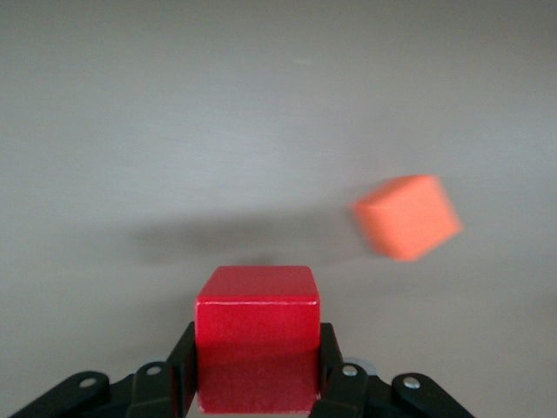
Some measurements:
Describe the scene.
A black gripper holds a red block at the bottom of the view. An orange cube rests on a plain grey surface beyond it, slightly blurred, and soft shadows fall across the surface.
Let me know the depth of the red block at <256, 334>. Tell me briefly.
Relative to the camera, the red block at <256, 334> sits at a depth of 136 mm.
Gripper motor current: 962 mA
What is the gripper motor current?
962 mA
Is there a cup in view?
No, there isn't.
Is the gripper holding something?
Yes, it is.
